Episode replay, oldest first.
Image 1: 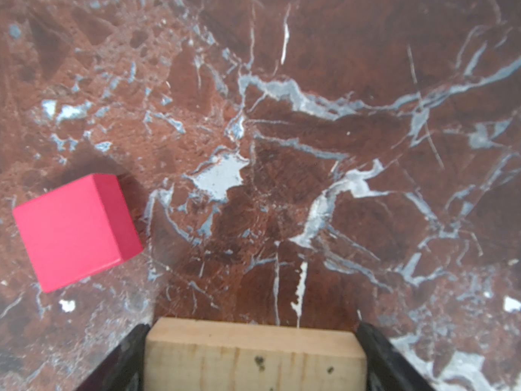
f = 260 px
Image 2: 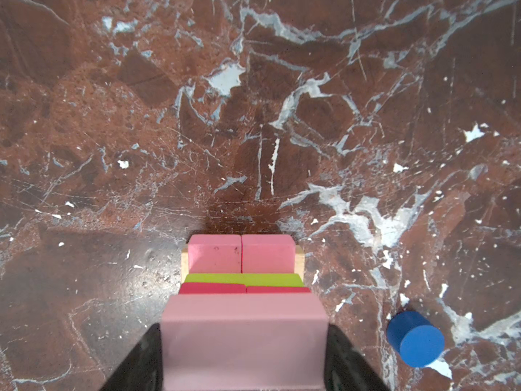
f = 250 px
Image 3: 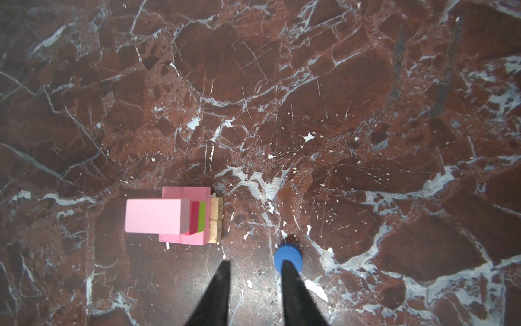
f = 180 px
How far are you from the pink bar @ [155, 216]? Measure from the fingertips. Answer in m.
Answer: Around 0.117 meters to the pink bar @ [155, 216].
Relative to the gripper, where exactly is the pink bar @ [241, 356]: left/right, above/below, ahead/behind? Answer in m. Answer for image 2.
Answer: Should be 0.001 meters to the right, 0.003 meters down and 0.006 meters back.
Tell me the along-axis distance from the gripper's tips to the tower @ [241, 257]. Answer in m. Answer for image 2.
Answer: 0.043 meters along the approach axis.
